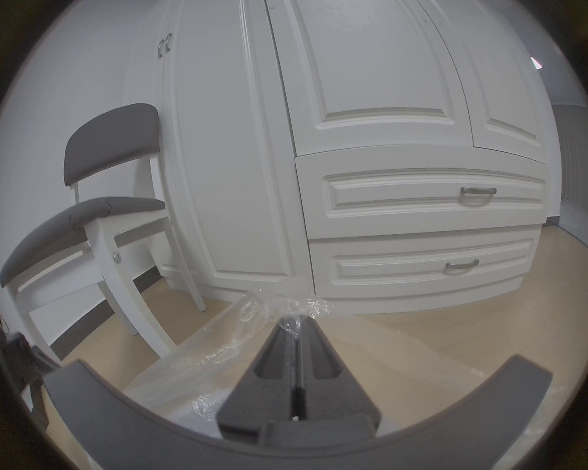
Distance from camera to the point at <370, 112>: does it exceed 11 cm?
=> yes
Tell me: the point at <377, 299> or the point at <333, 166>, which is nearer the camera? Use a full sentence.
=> Weighing the point at <377, 299> against the point at <333, 166> for camera distance, the nearer is the point at <333, 166>.
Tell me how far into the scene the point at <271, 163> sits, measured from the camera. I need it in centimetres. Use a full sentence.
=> Looking through the camera, the point at <271, 163> is about 32.7 cm away.
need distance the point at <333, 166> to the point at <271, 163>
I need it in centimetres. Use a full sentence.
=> The actual distance between the point at <333, 166> and the point at <271, 163> is close to 13.3 cm.
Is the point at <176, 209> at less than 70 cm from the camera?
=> yes
